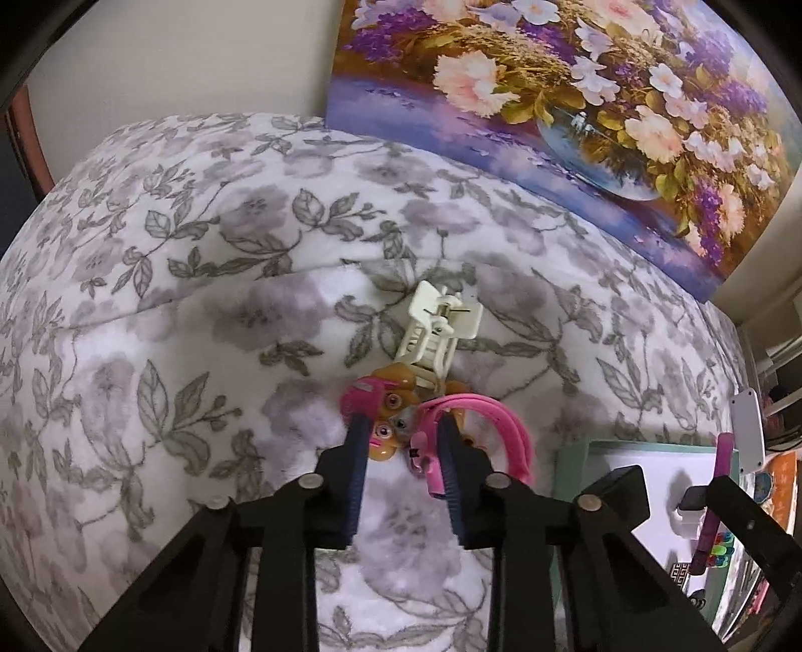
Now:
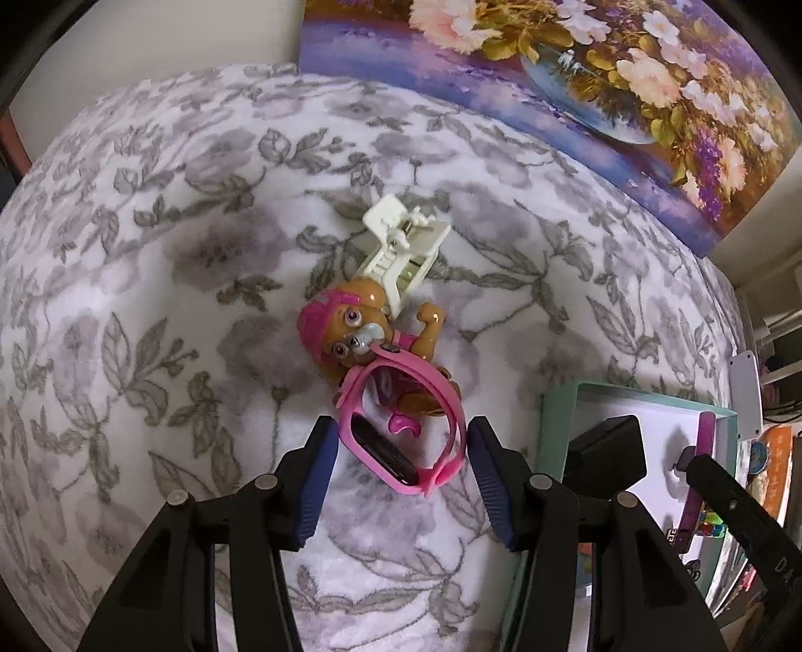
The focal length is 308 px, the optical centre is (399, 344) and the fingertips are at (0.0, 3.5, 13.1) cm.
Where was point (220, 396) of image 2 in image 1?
[264, 454]
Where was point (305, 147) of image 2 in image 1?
[337, 212]
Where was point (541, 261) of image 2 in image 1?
[556, 328]
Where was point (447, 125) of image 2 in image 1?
[469, 191]
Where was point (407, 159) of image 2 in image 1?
[434, 229]
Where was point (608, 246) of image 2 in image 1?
[616, 306]
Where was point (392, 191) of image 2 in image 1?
[424, 265]
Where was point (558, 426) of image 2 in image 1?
[569, 480]
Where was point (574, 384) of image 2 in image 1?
[585, 442]
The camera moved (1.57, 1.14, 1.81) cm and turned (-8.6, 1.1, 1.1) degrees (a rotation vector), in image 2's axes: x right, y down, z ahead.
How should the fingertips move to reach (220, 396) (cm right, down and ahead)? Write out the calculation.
In image 1: (264, 454)
Lens distortion: too large to triangulate
Estimated depth: about 13.6 cm
Right of the camera: about -9.1 cm
Down from the camera: about 2.6 cm
From the fingertips = (right, down, depth) - fingertips = (-9.1, 2.6, 13.6) - (0.0, 3.5, 13.1) = (-9.1, -0.9, 0.5) cm
Between the fingers? no
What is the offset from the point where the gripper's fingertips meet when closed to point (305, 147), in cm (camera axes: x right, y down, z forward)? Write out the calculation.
In image 1: (337, 212)
Lens distortion: too large to triangulate
Estimated depth: about 19.3 cm
Right of the camera: about -7.3 cm
Down from the camera: about -15.2 cm
From the fingertips = (right, down, depth) - fingertips = (-7.3, -15.2, 19.3) - (0.0, 3.5, 13.1) = (-7.3, -18.7, 6.2) cm
Between the fingers? no
